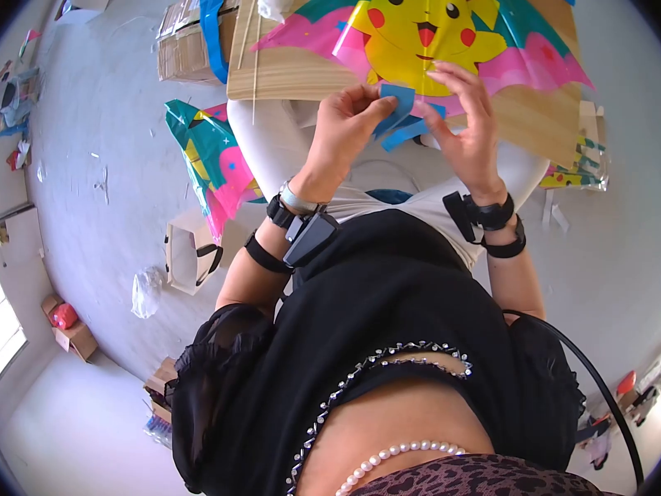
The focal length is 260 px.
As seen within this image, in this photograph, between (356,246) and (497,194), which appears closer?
(497,194)

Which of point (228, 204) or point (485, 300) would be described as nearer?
point (485, 300)

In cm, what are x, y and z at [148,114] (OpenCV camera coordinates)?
(-100.8, -74.5, 99.3)

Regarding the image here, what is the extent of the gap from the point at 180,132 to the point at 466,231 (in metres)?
0.866

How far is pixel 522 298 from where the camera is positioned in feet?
0.961

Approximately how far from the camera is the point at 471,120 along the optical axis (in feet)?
0.688

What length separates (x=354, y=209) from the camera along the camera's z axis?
0.464m

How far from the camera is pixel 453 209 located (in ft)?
1.045

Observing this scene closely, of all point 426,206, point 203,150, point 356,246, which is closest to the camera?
point 356,246

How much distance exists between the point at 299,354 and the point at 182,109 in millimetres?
848

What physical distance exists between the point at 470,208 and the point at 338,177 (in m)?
0.179

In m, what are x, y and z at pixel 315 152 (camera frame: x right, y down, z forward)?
(-0.016, -0.100, 0.256)

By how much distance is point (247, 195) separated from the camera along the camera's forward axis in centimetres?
75.5

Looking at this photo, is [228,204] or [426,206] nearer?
[426,206]

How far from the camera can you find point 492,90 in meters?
0.341

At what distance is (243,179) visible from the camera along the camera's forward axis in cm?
72.3

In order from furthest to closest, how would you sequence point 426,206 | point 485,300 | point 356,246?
point 426,206
point 356,246
point 485,300

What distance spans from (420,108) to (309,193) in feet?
0.519

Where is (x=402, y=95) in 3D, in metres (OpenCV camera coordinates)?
(0.083, -0.177, 0.249)

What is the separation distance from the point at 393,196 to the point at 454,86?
356 mm

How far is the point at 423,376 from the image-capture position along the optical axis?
0.536ft

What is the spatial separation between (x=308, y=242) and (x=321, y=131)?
12.1 centimetres

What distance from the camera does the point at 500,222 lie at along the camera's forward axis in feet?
0.880
